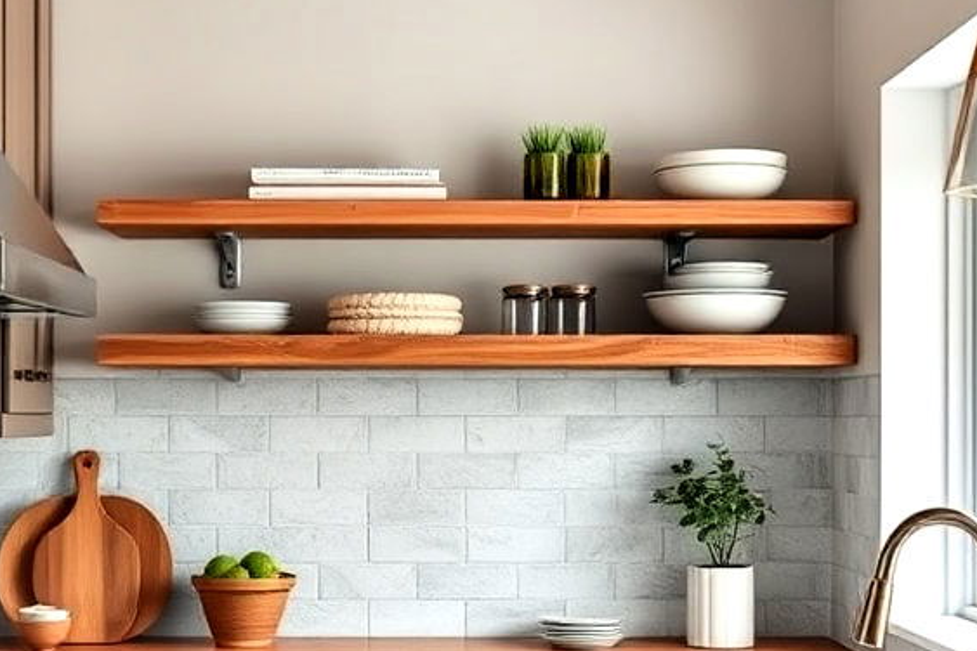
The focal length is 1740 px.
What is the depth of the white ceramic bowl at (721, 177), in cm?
417.2
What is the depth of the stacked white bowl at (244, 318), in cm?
417.2
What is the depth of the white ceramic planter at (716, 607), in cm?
426.6
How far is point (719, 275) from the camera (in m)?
4.160
